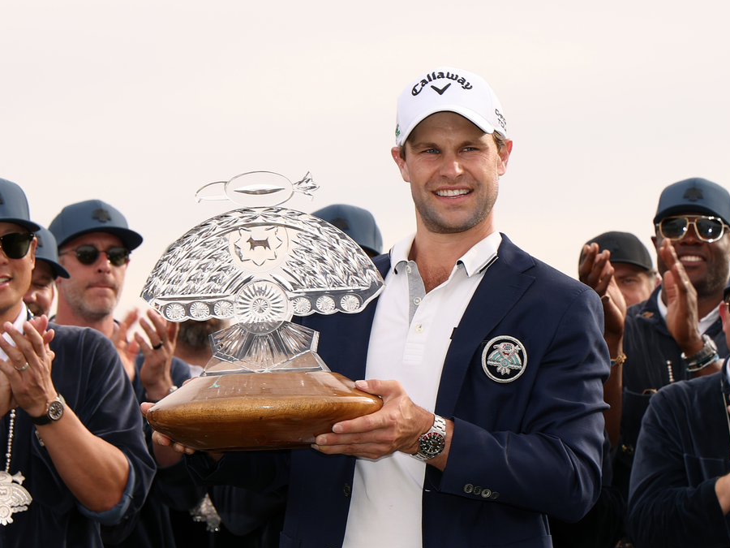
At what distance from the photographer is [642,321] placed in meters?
6.60

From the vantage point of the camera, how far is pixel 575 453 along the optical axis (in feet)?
11.1

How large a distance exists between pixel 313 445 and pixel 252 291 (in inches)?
26.3

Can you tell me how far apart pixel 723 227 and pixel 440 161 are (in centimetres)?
394

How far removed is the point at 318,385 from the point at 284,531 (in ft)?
2.99

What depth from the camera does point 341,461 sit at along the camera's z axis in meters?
3.65

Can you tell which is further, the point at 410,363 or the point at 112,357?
the point at 112,357

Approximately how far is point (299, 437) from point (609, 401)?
11.7ft

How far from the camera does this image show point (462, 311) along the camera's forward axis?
3.70m

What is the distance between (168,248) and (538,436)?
1564mm

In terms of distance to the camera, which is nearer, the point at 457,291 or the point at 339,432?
the point at 339,432

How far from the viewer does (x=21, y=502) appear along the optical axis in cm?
471

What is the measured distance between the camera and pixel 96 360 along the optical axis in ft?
16.8

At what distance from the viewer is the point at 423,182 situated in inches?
151

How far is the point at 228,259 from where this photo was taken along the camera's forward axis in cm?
351

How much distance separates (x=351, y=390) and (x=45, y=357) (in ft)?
6.63

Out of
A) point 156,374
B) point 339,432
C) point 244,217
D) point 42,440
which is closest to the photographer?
point 339,432

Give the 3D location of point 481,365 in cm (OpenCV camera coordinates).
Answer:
(45, 35, 351)

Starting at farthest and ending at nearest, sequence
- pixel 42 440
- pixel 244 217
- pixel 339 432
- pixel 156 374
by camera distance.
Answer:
pixel 156 374 → pixel 42 440 → pixel 244 217 → pixel 339 432

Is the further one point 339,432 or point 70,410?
point 70,410

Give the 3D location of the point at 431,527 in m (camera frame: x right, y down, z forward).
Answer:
(0.25, 0.94, 3.41)

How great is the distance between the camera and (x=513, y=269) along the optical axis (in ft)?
12.3

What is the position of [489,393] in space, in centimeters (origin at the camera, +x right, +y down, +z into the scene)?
(48, 46, 350)
